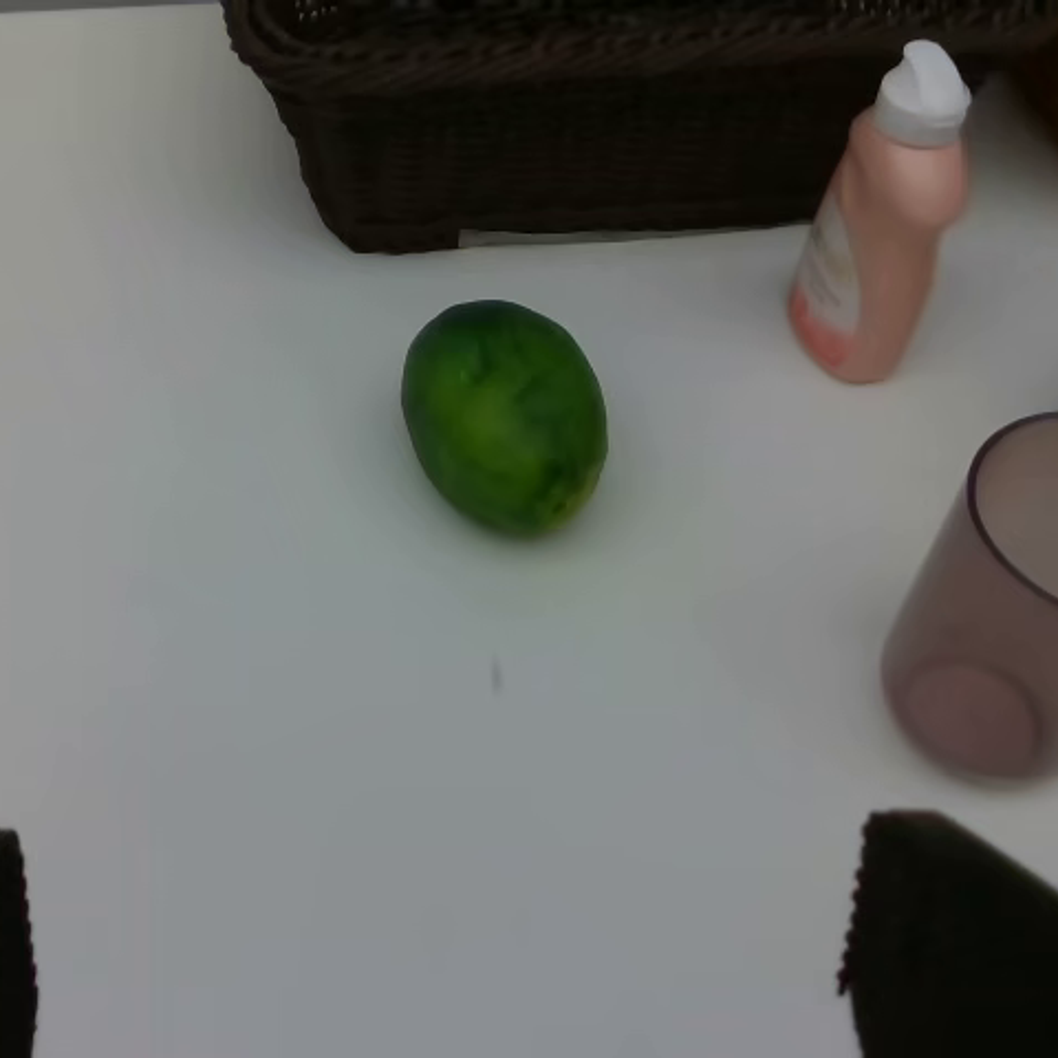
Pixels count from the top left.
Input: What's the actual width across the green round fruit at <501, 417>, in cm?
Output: It measures about 6.4 centimetres.
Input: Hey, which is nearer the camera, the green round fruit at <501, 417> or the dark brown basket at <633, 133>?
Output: The green round fruit, I think.
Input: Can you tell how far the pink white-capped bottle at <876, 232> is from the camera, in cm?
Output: The pink white-capped bottle at <876, 232> sits about 44.2 centimetres away.
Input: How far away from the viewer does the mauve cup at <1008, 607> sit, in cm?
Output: Estimated at 33.4 centimetres.
